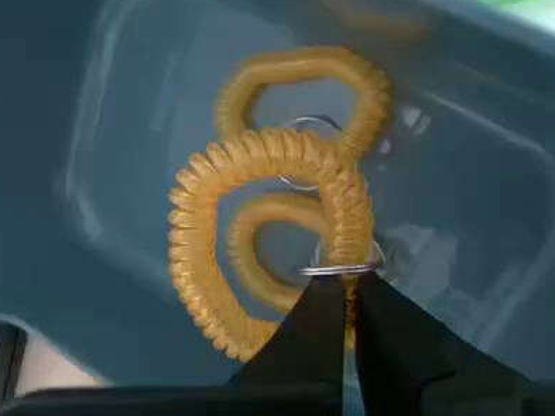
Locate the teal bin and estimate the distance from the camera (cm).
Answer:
[16,231], 17.7 cm

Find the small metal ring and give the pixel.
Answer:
(335,271)

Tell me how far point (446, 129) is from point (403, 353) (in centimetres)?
8.9

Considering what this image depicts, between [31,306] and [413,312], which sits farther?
[31,306]

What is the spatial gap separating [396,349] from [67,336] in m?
0.129

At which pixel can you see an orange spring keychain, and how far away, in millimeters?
[270, 250], 170 millimeters

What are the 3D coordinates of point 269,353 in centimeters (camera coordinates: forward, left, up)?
(6.7, 0.1, -2.1)

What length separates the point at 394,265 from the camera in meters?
0.153

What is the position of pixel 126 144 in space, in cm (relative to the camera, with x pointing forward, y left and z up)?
(18.2, 5.9, 2.5)

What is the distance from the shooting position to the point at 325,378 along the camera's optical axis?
5.9 cm

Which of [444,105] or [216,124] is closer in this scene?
[444,105]

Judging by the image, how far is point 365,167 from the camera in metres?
0.149

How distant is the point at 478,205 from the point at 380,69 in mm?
51

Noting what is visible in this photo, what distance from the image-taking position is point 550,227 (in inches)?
5.13

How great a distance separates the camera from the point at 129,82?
174 millimetres

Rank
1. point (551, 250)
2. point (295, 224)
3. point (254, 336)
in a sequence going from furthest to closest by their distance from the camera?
point (295, 224) > point (551, 250) > point (254, 336)

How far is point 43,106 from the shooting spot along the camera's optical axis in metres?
0.172

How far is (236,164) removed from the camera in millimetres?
105

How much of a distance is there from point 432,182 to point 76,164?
14.0cm

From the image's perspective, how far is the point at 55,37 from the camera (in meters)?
0.162
